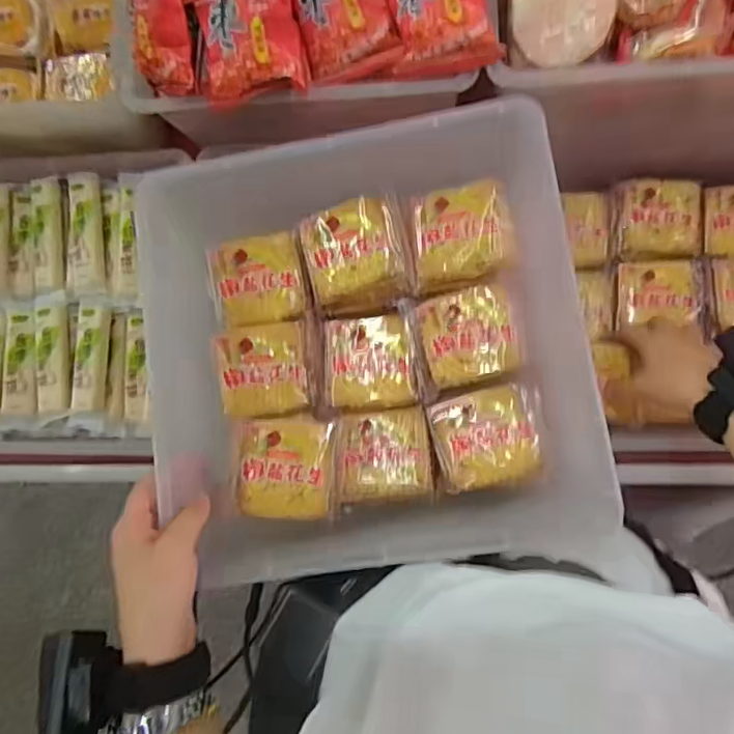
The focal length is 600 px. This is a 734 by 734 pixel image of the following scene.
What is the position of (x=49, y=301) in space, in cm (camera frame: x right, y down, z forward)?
(-32.9, -6.8, 61.8)

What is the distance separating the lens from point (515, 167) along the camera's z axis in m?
0.428

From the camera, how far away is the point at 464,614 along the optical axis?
34.8 centimetres

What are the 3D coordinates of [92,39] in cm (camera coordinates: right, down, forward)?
(-25.9, -30.8, 56.3)

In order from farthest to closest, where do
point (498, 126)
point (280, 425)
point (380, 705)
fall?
point (280, 425) → point (498, 126) → point (380, 705)

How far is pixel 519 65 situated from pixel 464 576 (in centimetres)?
39.0

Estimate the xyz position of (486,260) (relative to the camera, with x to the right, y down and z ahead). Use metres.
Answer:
(0.092, -0.081, 0.458)

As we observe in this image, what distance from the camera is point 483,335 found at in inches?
18.24

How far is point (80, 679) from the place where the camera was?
343 mm

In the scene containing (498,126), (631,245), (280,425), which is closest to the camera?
(498,126)

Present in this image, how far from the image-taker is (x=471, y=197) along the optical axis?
1.520ft

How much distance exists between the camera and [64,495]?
145.7 cm

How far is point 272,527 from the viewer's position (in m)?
0.477

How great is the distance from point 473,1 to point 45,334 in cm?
50.1

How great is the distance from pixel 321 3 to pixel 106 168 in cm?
27.6

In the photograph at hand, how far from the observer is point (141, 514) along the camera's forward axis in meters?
0.395

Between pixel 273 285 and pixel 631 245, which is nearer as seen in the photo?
pixel 273 285

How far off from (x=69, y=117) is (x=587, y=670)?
1.946ft

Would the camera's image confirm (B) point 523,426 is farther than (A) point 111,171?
No

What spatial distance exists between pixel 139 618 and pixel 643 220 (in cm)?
56.5

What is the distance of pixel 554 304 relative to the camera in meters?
0.416

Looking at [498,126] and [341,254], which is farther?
[341,254]

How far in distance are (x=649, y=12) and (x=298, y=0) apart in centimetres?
27.4
